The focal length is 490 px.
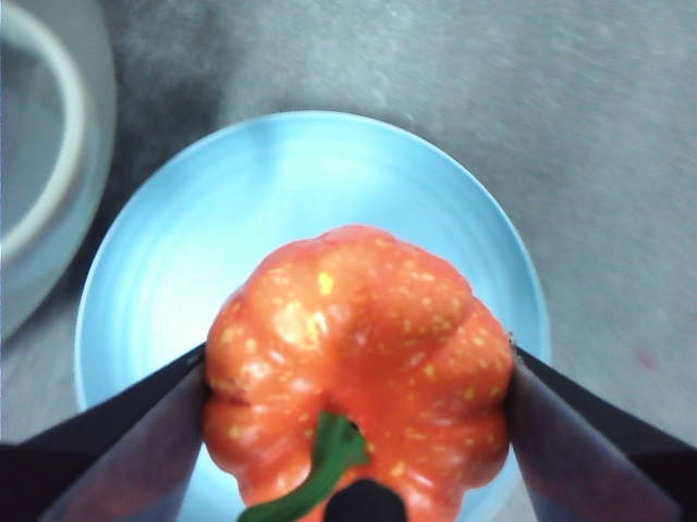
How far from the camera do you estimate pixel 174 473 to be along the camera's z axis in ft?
0.340

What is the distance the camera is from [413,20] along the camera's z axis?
26.1cm

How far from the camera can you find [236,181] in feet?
0.758

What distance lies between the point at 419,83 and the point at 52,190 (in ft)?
0.634

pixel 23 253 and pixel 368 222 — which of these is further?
pixel 368 222

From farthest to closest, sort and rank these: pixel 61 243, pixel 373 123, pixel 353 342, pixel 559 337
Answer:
pixel 559 337, pixel 373 123, pixel 61 243, pixel 353 342

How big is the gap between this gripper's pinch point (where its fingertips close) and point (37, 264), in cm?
12.4

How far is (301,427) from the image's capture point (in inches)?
3.98

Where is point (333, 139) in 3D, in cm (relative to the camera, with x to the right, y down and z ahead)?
(-1.1, -5.7, 23.1)

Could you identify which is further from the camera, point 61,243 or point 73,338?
point 73,338

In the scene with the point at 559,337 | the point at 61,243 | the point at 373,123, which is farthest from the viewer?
the point at 559,337

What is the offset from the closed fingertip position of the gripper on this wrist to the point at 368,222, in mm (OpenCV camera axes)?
(6, -45, 111)

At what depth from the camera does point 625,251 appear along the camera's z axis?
262 millimetres

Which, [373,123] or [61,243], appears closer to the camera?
[61,243]

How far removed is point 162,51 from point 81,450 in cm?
21.8

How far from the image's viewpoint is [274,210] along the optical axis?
23.9cm

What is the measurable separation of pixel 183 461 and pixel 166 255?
13.6cm

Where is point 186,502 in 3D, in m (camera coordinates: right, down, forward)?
(-0.074, 0.106, 0.213)

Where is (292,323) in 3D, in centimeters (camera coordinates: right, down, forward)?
(-1.3, 1.3, 10.0)

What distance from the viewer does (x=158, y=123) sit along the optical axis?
23.8 centimetres

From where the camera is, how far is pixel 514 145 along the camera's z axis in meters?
0.260

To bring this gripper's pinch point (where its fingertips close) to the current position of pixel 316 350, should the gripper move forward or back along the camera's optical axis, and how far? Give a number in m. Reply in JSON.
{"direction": "back", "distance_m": 0.035}

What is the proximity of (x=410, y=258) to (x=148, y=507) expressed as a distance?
0.072 meters

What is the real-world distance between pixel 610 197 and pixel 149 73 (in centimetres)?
24.4

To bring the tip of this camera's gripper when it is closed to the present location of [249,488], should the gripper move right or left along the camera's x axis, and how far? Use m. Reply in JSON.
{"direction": "left", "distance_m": 0.023}

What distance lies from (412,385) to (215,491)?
15.9 cm

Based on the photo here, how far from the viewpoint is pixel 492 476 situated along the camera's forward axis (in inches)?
4.34
